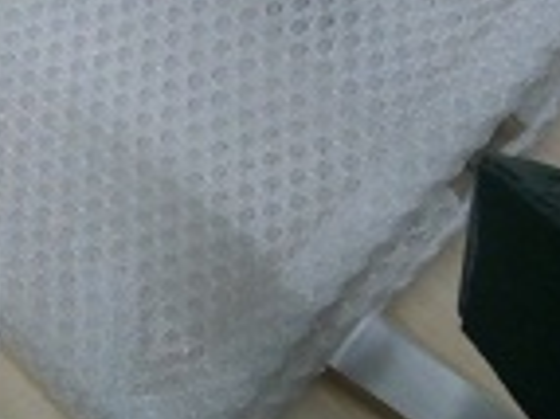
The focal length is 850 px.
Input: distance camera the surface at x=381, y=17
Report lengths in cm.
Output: 15.1 cm
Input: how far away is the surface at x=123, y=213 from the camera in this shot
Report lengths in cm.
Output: 14.8 cm
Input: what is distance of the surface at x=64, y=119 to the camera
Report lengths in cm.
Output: 14.9 cm
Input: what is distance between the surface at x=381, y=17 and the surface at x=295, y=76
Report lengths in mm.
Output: 18 mm
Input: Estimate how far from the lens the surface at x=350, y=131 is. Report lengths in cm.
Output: 14.9 cm
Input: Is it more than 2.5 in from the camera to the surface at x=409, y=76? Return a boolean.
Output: true
